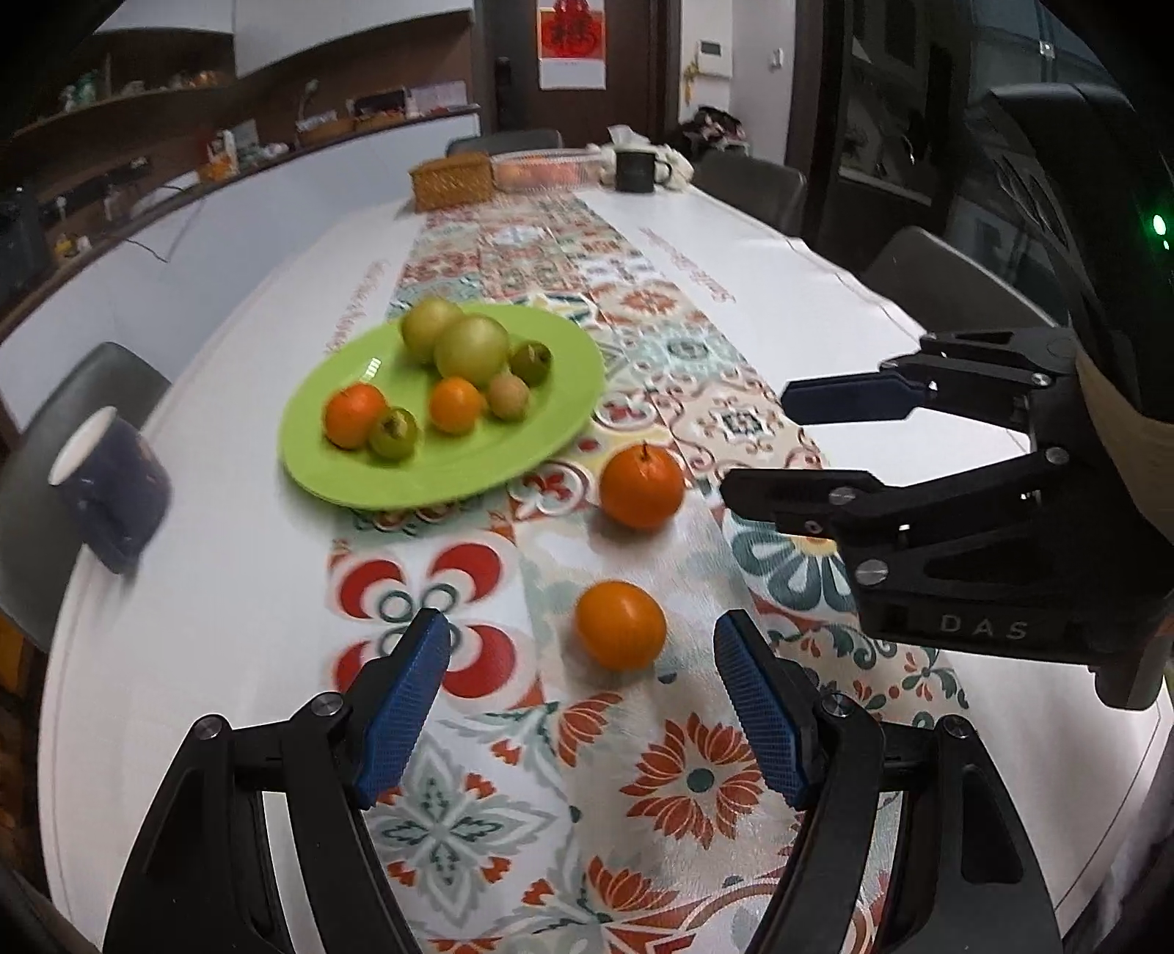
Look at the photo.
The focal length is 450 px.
(1) With the gripper opened to 3.1 inches, will the orange at (621,627) fit between the fingers? Reply YES or NO.
Solution: YES
(2) Along the viewing direction, how far away is the wicker box at (458,180) (inches)?
Solution: 27.6
(3) Give me the direct distance from the orange at (621,627) to the green plate at (446,468). (in inches)
Solution: 5.1
(4) Tell me: the orange at (621,627) or the black mug at (633,164), which is nearer the camera?
Solution: orange
